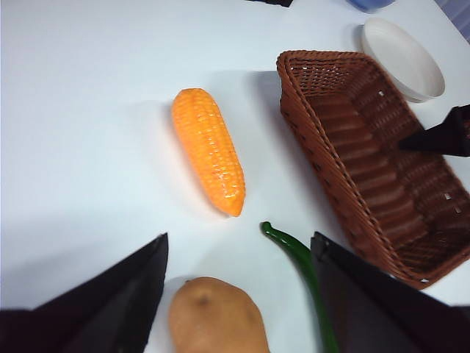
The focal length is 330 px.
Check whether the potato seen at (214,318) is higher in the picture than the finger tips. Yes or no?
No.
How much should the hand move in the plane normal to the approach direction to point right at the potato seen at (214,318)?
Left by 1.6 cm, down by 8.9 cm.
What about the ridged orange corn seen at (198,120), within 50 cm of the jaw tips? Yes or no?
Yes.
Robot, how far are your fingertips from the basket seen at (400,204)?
Approx. 34.8 cm.
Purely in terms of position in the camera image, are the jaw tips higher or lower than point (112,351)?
Higher.
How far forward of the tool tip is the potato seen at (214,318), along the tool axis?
Approx. 5.5 cm.
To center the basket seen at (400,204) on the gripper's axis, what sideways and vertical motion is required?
Right by 20.0 cm, down by 10.6 cm.
